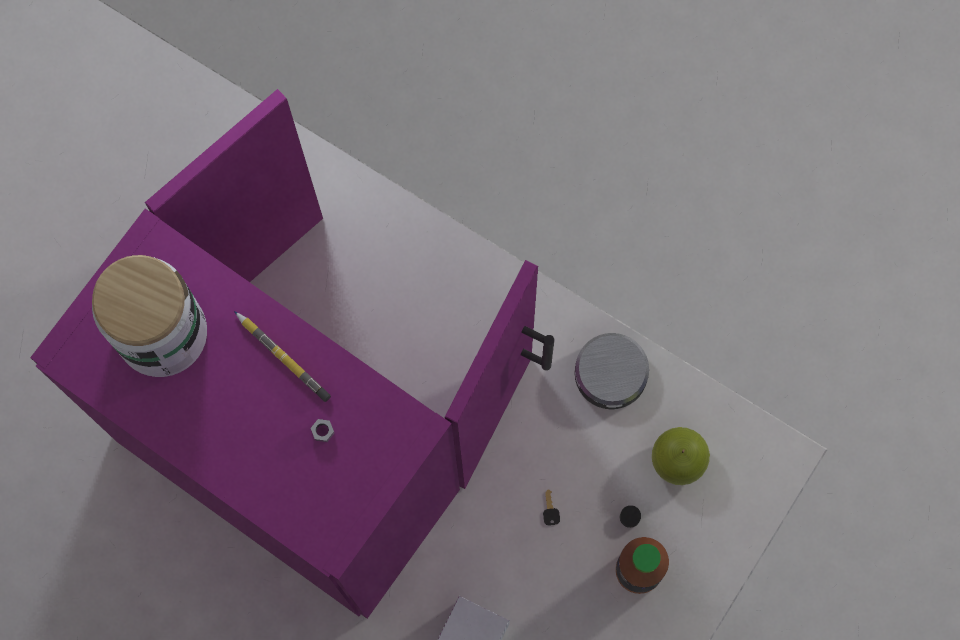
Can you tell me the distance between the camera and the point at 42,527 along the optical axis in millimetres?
2485

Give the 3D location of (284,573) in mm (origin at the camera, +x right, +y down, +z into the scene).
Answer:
(-223, 290, 2472)

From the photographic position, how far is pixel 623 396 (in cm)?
247.7

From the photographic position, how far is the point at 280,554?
7.574 ft

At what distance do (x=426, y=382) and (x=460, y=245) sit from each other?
169mm

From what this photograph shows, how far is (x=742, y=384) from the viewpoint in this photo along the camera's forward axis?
3436 mm

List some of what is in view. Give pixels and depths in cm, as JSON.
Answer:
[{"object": "jar", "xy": [149, 315], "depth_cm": 192.4}, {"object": "can", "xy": [611, 371], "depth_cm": 248.3}]

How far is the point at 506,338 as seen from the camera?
6.945 ft

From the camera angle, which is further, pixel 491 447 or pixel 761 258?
pixel 761 258

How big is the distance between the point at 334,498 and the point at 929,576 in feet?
5.221

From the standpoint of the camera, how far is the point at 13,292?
254.6cm

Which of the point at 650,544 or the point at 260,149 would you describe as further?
the point at 650,544

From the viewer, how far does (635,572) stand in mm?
2361

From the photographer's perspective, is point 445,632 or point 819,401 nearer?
point 445,632

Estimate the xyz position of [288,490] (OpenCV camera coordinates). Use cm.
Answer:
(-18.0, 16.1, 203.6)

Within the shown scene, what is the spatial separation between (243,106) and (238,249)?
0.260 meters

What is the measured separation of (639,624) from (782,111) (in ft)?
4.315

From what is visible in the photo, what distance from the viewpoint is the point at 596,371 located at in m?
2.484
